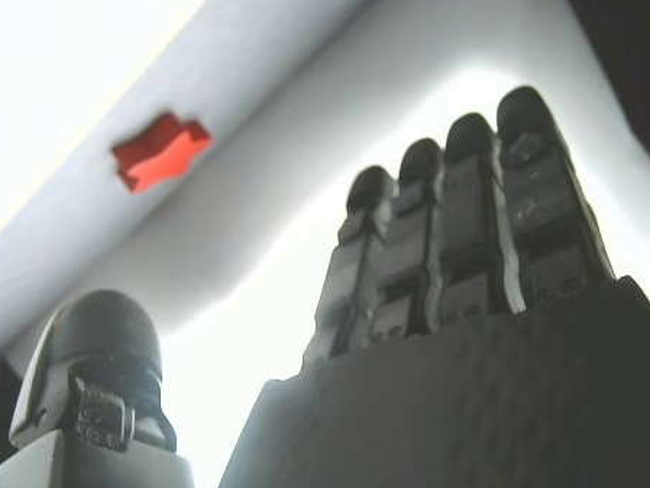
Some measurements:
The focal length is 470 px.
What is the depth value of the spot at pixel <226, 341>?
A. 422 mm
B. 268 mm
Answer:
A
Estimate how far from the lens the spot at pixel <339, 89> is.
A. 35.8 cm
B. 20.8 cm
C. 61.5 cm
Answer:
A
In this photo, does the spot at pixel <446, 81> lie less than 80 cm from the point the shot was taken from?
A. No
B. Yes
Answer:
B
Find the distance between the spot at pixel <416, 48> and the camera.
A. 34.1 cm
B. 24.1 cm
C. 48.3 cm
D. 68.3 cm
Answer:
A
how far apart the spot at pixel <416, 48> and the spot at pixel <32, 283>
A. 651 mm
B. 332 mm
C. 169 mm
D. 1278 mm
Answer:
B
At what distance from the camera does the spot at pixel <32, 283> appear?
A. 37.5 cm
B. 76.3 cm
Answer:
A
